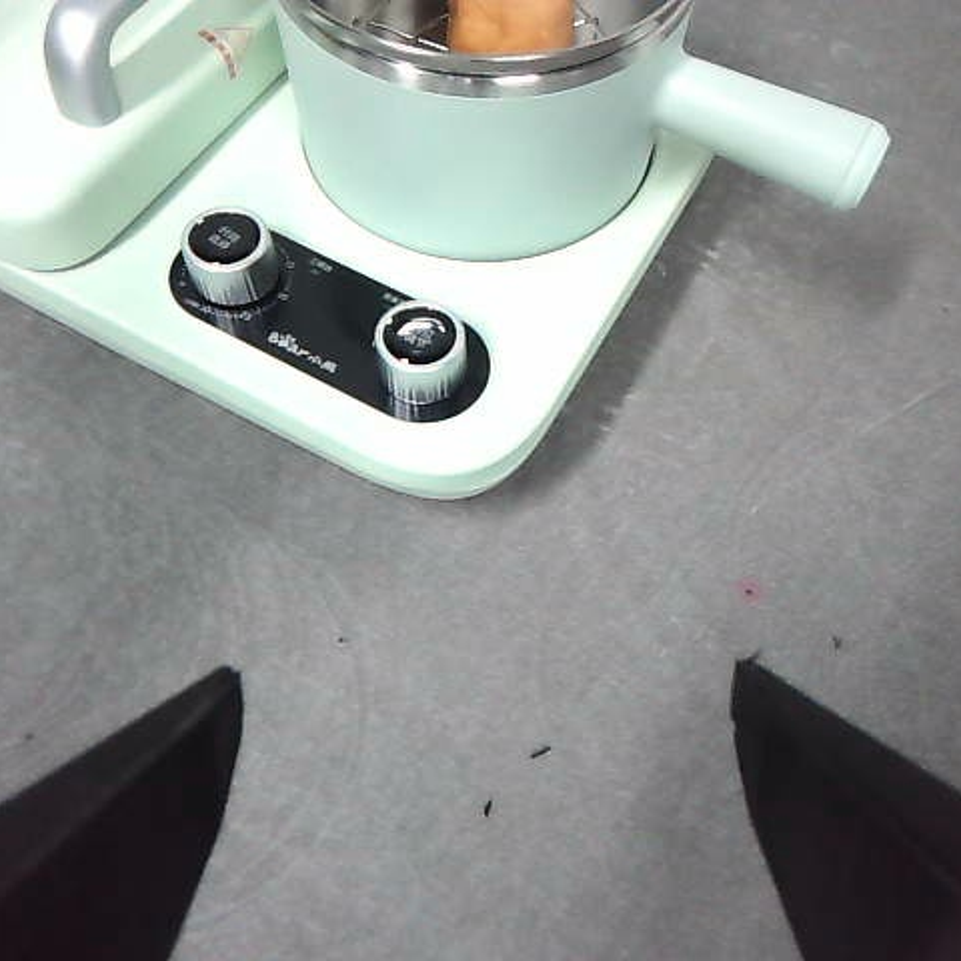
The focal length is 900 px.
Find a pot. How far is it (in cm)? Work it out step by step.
Location: (473, 159)
Edges: (301, 130), (883, 130)
Size in pixels = 883 - 301 = 582 px
Physical size ≈ 21.5 cm
Depth = focal length * physical size / size in pixels = 900 * 21.5 / 582 = 33.2 cm
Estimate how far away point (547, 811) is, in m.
0.319
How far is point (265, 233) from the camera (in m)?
0.341
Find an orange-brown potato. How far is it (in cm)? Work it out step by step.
Location: (539, 31)
Edges: (449, 28), (571, 28)
Size in pixels = 571 - 449 = 122 px
Physical size ≈ 4.6 cm
Depth = focal length * physical size / size in pixels = 900 * 4.6 / 122 = 33.9 cm
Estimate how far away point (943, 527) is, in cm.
37.7
